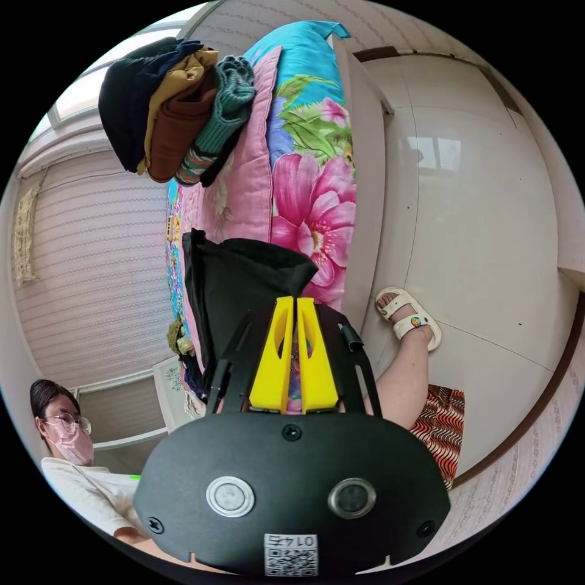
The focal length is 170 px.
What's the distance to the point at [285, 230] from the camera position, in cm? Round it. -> Roughly 24 centimeters.
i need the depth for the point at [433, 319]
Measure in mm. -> I'd estimate 534 millimeters.
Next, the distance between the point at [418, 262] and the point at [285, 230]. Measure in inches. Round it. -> My estimate is 23 inches.
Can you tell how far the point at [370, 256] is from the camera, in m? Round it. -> Estimated at 0.55 meters.
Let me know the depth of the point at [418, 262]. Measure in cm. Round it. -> 54 centimeters from the camera.
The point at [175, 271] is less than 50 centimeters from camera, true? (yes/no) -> No.
